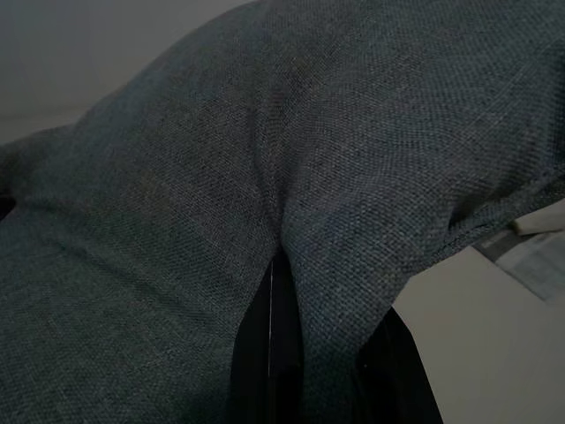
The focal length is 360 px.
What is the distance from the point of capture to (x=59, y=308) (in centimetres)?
11.1

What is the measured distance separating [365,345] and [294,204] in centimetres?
3.7

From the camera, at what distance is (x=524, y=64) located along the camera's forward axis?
78 mm

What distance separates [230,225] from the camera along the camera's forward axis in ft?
0.365

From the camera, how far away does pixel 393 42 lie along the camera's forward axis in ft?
0.315

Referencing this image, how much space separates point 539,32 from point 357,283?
7.0 cm

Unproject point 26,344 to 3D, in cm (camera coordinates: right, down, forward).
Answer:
(-7.4, 4.1, 10.4)

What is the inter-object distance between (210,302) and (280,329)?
42mm

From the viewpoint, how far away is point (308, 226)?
0.079 metres

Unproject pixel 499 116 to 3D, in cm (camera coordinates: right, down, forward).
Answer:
(4.6, -1.9, 7.6)

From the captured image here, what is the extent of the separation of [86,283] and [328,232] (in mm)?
88

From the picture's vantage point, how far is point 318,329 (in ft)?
0.221

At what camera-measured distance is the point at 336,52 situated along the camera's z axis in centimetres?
10.6

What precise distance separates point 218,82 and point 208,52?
1.7 centimetres

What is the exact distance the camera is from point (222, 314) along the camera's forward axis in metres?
0.103

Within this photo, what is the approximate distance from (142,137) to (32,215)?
0.065m

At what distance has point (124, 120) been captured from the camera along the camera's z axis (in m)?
0.140

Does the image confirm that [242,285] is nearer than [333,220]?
No

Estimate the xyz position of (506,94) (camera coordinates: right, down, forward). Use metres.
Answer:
(0.048, -0.024, 0.077)

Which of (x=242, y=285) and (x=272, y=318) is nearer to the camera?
(x=272, y=318)

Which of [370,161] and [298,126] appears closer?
[370,161]
